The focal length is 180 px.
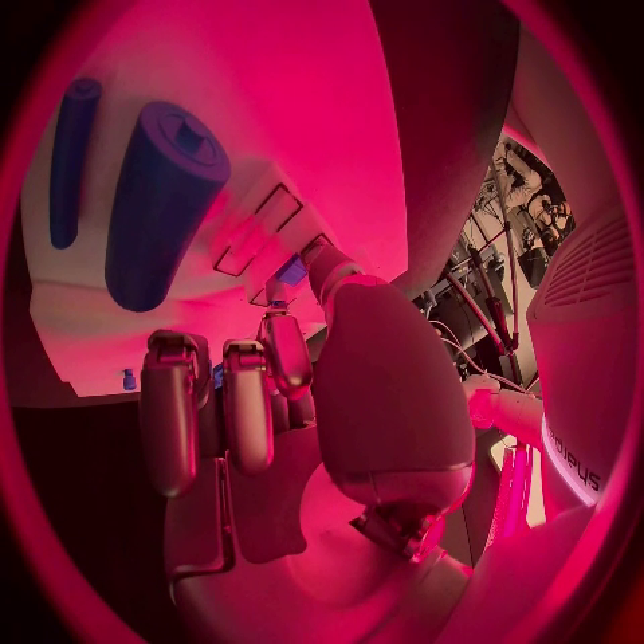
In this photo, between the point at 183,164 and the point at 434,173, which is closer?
the point at 183,164

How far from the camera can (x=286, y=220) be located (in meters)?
0.09

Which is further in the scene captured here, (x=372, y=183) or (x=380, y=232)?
(x=380, y=232)

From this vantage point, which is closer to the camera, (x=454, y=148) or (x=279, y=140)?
(x=279, y=140)

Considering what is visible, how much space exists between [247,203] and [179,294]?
7.9cm

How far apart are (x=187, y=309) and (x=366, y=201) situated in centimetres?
15.6

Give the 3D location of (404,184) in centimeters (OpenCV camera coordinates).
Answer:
(6.8, -8.6, 11.7)

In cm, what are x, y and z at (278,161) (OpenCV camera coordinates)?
(-1.9, -6.1, 7.3)

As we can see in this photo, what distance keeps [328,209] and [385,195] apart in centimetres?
4.9

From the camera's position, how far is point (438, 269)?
402 mm

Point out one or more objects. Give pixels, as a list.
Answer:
- slimmer blue rod [70,160]
- thick blue cylinder [158,201]

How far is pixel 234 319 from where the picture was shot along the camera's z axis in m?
0.17

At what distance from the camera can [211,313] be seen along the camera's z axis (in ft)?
0.48

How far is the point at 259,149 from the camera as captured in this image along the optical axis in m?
0.06

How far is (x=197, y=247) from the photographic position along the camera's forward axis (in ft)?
0.29

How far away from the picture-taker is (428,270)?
1.201 feet

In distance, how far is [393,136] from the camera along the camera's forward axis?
7.9 cm
